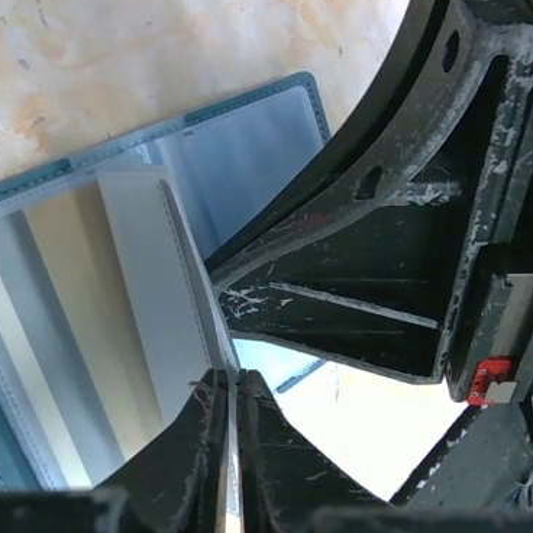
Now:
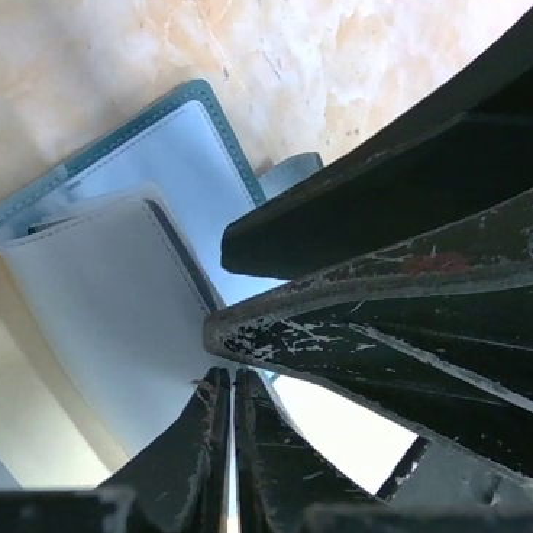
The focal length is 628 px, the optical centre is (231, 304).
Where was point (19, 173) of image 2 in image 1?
[183, 101]
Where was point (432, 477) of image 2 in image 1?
[478, 447]
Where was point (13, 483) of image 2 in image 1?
[157, 360]
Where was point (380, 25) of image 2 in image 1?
hidden
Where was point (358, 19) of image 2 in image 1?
hidden
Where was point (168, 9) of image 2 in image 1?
out of view
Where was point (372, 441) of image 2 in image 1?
[431, 401]
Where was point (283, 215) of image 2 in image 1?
moved
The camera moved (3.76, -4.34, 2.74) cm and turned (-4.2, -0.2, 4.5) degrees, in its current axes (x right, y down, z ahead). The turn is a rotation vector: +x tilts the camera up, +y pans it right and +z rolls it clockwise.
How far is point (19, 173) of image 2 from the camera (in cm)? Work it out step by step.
In image 1: (183, 101)
Lens distortion: small
With the camera's turn undone = (183, 101) rotated by (4.2, 0.2, -4.5) degrees = (166, 53)
Disparity in x = 166 - 19 = 147 px
Pixels from centre = 166 - 231 = -65 px
Depth = (focal length * move right - pixels from centre * move ahead) / disparity = (628 * 3.76 - (-65) * 2.74) / 147 = (2361.28 - (-178.1)) / 147 = 2539.38 / 147 = 17.3 cm
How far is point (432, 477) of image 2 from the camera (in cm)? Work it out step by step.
In image 1: (478, 447)
Lens distortion: small
With the camera's turn undone = (478, 447) rotated by (4.2, 0.2, -4.5) degrees = (486, 380)
Disparity in y = 380 - 477 = -97 px
Pixels from centre = 380 - 304 = 76 px
Depth = (focal length * move down - pixels from centre * move ahead) / disparity = (628 * (-4.34) - 76 * 2.74) / (-97) = (-2725.52 - 208.24) / (-97) = -2933.76 / (-97) = 30.2 cm
